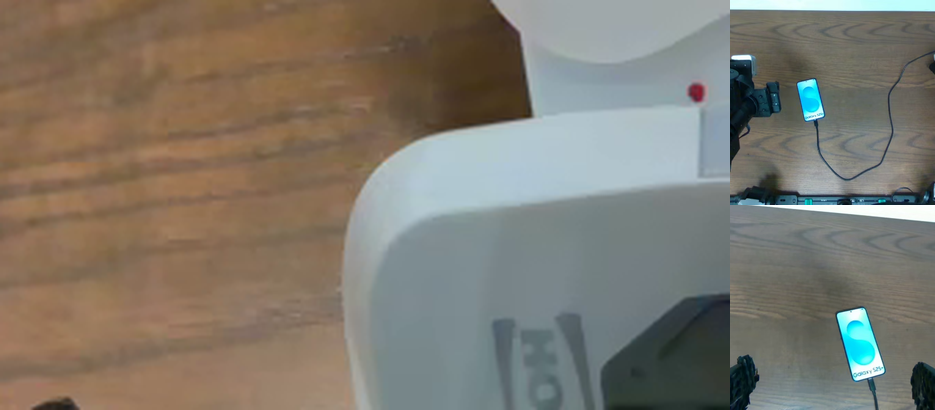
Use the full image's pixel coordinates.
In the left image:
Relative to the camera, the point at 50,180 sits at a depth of 18.5 cm.
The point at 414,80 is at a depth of 14.7 cm.
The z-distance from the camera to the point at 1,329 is 19.6 cm.
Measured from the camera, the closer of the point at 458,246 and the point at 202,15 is the point at 458,246.
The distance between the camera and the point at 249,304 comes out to 16.7 cm.
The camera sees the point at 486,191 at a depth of 8.3 cm.
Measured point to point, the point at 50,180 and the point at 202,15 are 4.7 cm apart.
